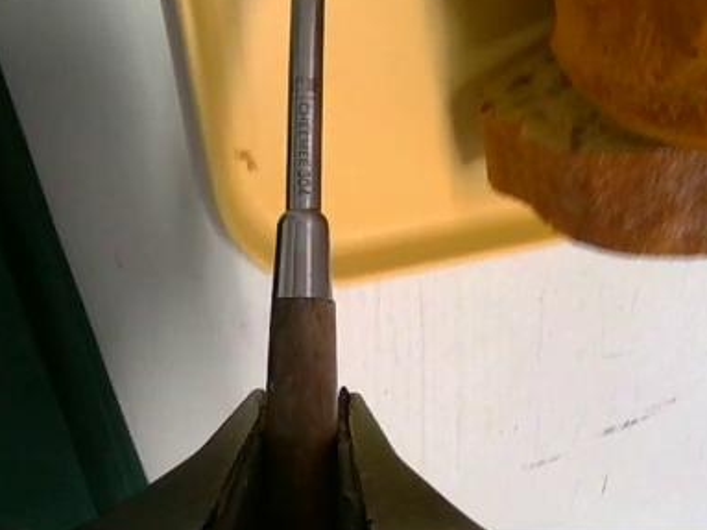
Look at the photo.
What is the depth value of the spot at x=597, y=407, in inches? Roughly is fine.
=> 11 inches
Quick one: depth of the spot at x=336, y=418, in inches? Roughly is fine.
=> 5 inches
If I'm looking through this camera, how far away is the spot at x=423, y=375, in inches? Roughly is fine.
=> 10 inches
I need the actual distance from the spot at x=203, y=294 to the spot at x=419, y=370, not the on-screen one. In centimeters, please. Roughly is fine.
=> 8 centimeters
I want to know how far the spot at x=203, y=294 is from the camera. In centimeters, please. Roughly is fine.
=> 21 centimeters
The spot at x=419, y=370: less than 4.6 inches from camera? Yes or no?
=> no
